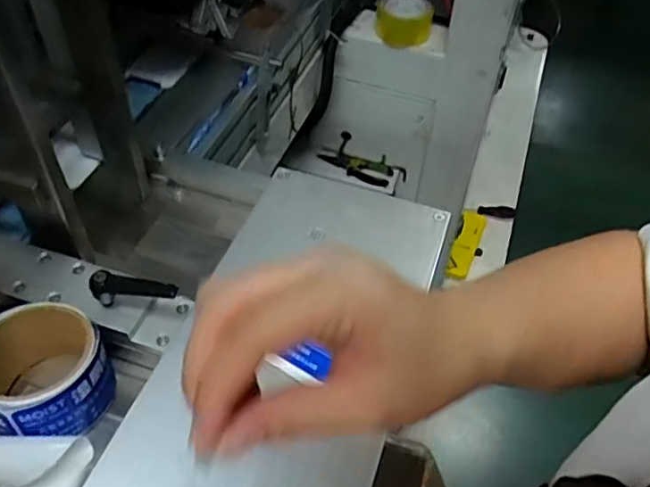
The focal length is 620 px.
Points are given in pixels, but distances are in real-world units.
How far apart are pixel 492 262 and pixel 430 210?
1.138 meters

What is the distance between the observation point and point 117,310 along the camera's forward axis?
1.662 ft

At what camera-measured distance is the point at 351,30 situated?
1.094 m

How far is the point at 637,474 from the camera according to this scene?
0.793 ft

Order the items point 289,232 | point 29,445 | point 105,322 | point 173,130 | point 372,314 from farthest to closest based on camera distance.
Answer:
point 173,130
point 289,232
point 105,322
point 29,445
point 372,314

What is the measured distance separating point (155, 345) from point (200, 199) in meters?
0.213

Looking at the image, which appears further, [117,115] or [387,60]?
[387,60]

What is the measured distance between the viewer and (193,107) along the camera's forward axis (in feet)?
2.934

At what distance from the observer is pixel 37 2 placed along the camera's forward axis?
1.794ft

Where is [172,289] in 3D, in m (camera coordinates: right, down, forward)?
(-0.115, 0.035, 0.476)

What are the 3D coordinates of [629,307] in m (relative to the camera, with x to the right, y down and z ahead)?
(0.168, 0.035, 0.333)

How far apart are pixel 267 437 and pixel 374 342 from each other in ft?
0.166

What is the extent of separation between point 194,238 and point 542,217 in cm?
124.7

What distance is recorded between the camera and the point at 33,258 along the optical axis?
530 mm

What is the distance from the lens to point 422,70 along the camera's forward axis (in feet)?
3.565

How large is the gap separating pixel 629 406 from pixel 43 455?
0.391 meters

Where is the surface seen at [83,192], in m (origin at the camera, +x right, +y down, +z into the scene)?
(-0.264, -0.057, 0.689)

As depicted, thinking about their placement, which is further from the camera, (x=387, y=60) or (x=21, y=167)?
(x=387, y=60)

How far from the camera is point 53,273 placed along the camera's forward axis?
1.731ft

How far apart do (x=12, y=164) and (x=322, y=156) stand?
2.589 feet

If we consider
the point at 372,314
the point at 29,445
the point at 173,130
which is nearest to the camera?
the point at 372,314

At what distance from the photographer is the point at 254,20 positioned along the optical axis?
2.857ft

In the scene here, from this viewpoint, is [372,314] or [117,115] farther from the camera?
[117,115]
